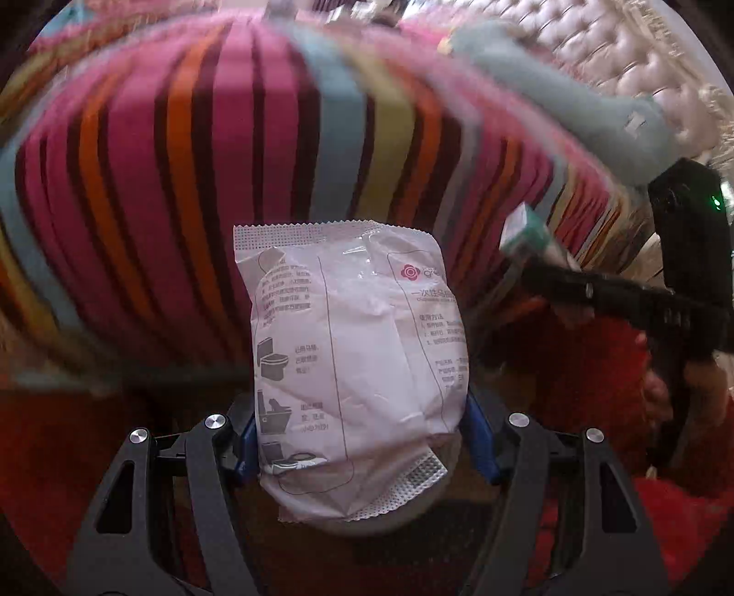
Next: the spot at column 582, row 168 or the spot at column 291, row 393, which is closer to the camera? Answer: the spot at column 291, row 393
Work out how far the bed near column 257, row 151 is from the camera's viewpoint. Answer: 6.2 inches
